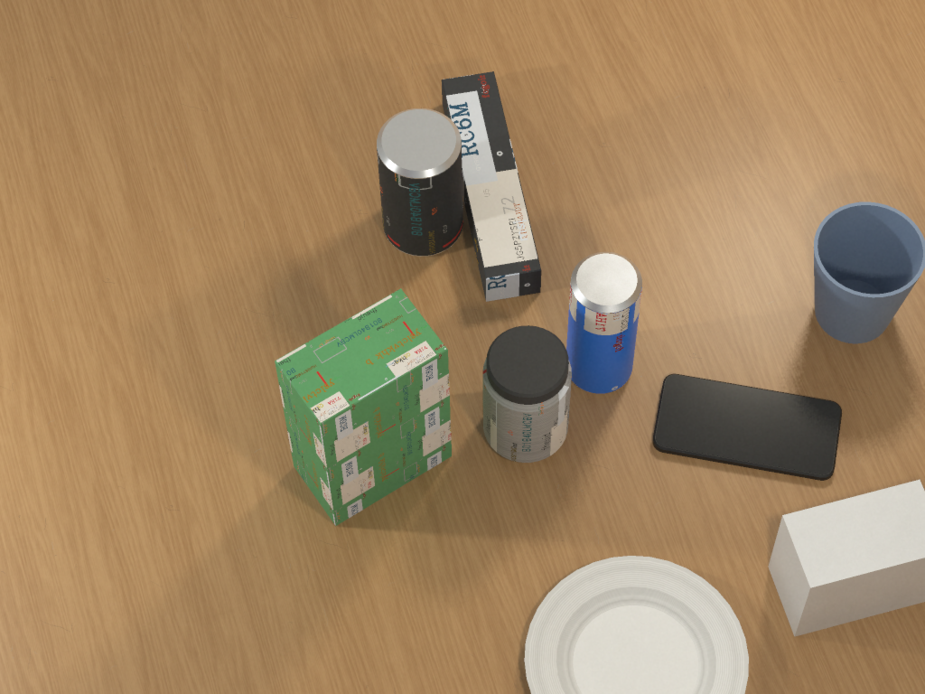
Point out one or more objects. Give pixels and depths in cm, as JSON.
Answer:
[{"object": "cup", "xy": [864, 265], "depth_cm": 172.0}, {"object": "can", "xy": [420, 181], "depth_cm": 165.6}]

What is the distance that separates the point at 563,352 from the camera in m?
1.586

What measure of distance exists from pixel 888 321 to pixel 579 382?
0.248 m

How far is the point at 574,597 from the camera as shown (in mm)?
1595

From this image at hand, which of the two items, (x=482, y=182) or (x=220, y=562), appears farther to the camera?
(x=482, y=182)

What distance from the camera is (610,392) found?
1688 mm

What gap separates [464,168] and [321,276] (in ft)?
0.482

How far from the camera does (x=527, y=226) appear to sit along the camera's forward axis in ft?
5.667

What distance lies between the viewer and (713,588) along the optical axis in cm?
159.4

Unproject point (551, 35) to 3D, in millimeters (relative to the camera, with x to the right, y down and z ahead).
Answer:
(77, -270, 1866)

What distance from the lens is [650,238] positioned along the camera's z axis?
5.784 ft

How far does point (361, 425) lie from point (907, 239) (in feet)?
1.511

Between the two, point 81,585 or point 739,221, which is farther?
point 739,221

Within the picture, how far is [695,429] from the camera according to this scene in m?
1.666

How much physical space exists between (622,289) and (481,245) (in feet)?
0.575

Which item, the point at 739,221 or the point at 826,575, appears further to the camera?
the point at 739,221

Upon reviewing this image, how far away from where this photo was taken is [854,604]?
1.566m

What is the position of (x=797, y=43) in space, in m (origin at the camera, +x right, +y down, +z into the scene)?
(0.289, -0.262, 1.859)
